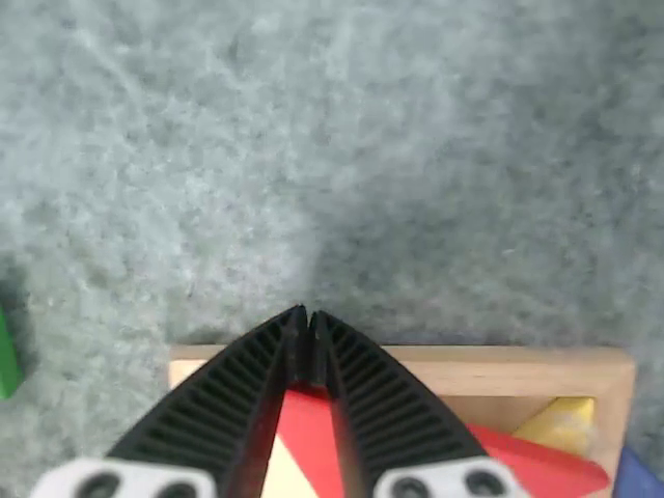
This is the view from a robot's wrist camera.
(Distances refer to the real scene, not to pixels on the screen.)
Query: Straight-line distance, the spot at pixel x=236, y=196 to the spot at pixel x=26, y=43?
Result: 6.0 cm.
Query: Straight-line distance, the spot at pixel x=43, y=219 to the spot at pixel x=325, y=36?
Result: 8.6 cm.
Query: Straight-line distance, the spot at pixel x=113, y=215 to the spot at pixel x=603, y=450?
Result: 14.5 cm.
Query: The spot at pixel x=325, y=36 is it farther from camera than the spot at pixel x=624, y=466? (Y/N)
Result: N.
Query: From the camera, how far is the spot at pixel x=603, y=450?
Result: 12.7 cm.
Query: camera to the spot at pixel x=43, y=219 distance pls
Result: 12.2 cm.
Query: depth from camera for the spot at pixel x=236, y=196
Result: 11.9 cm.
